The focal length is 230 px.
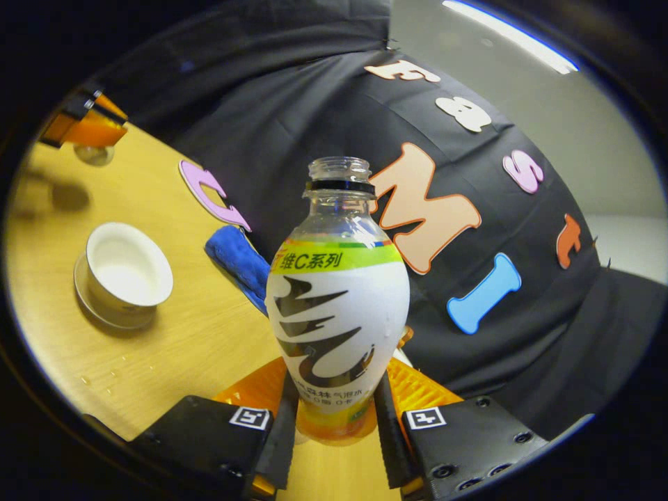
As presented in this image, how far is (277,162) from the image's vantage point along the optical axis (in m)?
0.76

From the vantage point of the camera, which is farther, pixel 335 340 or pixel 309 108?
pixel 309 108

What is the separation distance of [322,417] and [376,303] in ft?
0.28

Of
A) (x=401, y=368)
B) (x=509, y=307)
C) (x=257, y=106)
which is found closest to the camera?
(x=401, y=368)

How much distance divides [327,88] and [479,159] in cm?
72.7

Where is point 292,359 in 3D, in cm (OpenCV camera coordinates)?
(-1.7, 5.0, 8.0)

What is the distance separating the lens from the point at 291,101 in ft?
2.45

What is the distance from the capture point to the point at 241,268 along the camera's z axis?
17.82 inches

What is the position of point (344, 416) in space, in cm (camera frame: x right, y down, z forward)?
(0.5, 9.9, 8.7)

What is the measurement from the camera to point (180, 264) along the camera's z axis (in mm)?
338

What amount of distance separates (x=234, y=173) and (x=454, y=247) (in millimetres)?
854

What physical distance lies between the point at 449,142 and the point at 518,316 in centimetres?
78.9

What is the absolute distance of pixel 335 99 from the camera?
739 mm

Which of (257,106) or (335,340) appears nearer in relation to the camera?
(335,340)

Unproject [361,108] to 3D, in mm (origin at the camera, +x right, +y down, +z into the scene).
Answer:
(103, -640, 711)

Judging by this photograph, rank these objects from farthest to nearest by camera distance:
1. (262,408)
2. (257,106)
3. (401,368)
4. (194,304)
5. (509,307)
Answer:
(257,106) → (509,307) → (194,304) → (401,368) → (262,408)

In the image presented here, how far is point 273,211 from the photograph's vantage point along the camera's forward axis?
75.1 centimetres

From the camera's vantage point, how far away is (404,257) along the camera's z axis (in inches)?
26.18

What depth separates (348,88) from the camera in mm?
733

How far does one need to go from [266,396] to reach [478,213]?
2.585 ft

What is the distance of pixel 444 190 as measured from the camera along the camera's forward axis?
64.4cm

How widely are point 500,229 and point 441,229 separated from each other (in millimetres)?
247

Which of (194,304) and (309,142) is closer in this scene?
(194,304)
